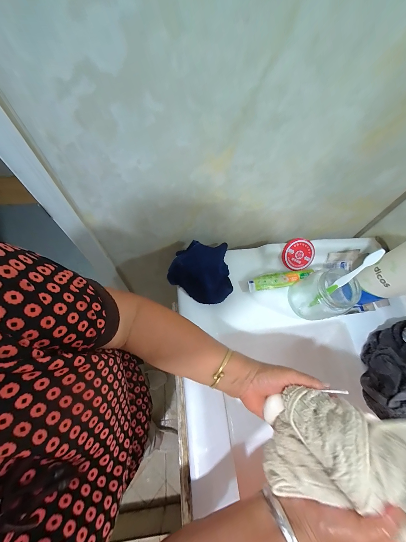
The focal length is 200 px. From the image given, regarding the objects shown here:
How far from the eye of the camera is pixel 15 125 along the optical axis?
23.2 centimetres

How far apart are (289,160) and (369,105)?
0.101 meters

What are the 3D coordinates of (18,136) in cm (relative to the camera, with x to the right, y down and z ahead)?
(-21.9, -15.9, 24.3)

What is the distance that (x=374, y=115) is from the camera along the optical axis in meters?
0.266

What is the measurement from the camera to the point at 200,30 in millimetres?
189

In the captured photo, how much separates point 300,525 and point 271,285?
0.327m

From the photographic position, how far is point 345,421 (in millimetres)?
223

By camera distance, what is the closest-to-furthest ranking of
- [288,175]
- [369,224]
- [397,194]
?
[288,175] < [397,194] < [369,224]

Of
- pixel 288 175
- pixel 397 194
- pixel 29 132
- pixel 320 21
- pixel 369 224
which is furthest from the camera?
pixel 369 224

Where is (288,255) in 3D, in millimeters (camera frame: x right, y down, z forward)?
(186, -34, 446)

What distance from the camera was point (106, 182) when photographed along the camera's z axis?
0.314 meters

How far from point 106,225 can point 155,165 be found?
165 mm

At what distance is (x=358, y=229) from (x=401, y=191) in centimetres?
11.3

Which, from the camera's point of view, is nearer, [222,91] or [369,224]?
[222,91]

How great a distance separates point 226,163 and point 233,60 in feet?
0.368

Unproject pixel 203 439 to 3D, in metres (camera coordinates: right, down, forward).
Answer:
(0.001, 0.268, 0.327)

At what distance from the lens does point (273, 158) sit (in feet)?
1.011

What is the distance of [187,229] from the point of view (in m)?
0.435

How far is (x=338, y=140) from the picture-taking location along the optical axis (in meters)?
0.293

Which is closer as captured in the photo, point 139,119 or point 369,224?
point 139,119

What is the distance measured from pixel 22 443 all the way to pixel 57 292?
0.370 feet

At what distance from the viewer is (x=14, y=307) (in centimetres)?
15.8

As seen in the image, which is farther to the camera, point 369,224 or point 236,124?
point 369,224
